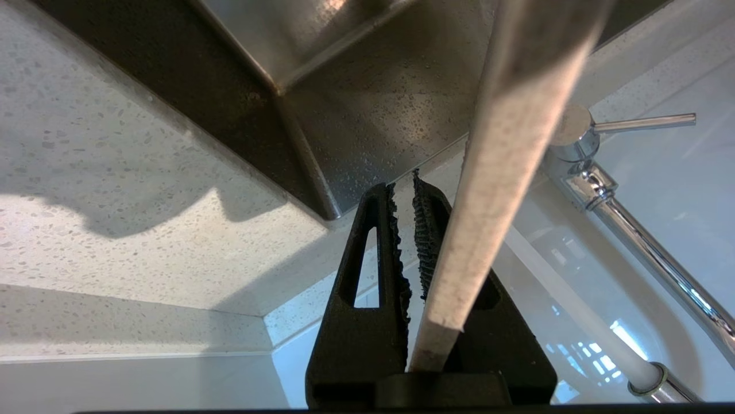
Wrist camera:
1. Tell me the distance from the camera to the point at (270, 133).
379 millimetres
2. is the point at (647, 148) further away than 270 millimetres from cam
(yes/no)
Yes
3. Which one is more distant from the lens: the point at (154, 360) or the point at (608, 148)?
The point at (608, 148)
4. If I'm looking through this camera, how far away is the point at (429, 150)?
409 millimetres
